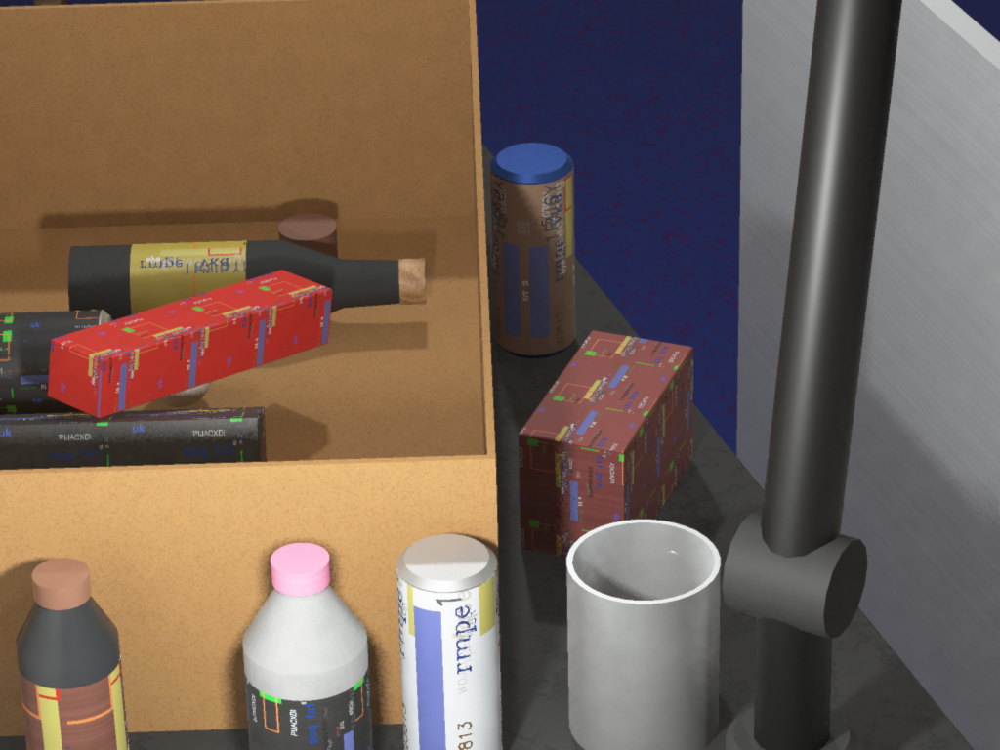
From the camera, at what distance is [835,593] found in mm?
1824

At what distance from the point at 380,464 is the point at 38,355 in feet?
1.33

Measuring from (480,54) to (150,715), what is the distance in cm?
225.5

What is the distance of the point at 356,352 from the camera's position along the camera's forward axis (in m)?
2.33

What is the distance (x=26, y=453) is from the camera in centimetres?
208.0

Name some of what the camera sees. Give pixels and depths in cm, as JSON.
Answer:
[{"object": "bottle", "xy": [69, 665], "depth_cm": 186.4}, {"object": "can", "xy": [533, 249], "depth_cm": 227.5}]

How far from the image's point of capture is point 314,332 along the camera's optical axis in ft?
7.34

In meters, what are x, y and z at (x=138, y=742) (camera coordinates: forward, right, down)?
(1.965, -0.199, 0.202)

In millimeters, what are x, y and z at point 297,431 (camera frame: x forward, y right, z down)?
(2242, -127, 35)

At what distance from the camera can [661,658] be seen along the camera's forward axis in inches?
74.83

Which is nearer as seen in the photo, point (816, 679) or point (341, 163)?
point (816, 679)

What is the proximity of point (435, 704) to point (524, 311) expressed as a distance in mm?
464

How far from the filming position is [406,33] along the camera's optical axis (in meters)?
2.42

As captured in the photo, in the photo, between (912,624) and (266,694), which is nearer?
(266,694)

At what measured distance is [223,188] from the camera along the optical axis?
247.3 cm

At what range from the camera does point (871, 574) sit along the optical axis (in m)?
2.78

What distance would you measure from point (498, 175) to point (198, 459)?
30.6 cm

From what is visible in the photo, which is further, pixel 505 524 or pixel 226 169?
pixel 226 169
